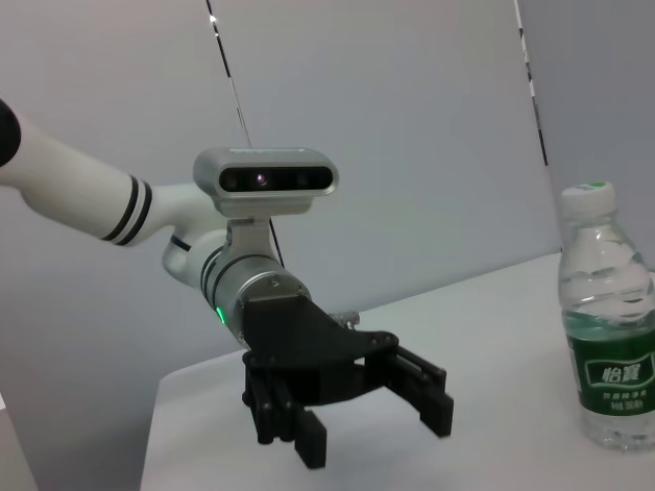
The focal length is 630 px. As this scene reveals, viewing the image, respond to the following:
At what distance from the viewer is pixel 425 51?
2.789 feet

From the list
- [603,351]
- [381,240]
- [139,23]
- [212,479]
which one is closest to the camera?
[603,351]

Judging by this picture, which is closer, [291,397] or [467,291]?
[291,397]

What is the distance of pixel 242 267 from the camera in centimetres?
42.7

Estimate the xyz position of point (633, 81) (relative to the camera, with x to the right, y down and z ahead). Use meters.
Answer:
(0.331, -0.177, 0.686)

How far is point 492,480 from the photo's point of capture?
43.6 centimetres

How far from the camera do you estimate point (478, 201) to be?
2.949ft

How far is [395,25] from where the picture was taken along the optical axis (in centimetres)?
83.8

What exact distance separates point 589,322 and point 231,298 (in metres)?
0.23

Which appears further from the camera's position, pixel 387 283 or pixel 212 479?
pixel 387 283

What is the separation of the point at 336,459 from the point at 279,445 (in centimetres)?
7.0

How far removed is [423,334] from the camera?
29.24 inches

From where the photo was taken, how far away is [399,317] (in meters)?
0.82

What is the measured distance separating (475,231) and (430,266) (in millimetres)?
81

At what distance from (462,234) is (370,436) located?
436mm

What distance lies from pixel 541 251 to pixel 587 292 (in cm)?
54.4

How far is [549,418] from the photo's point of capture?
49.6cm

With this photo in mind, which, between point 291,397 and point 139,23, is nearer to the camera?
point 291,397

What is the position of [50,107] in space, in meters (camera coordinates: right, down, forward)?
(-0.336, -0.167, 0.780)

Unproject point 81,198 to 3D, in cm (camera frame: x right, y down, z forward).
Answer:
(-17.2, -3.3, 44.9)

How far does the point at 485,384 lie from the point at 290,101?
44.8 centimetres

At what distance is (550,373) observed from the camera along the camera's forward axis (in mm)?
569

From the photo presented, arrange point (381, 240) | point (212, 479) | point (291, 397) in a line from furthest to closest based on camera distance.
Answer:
point (381, 240), point (212, 479), point (291, 397)
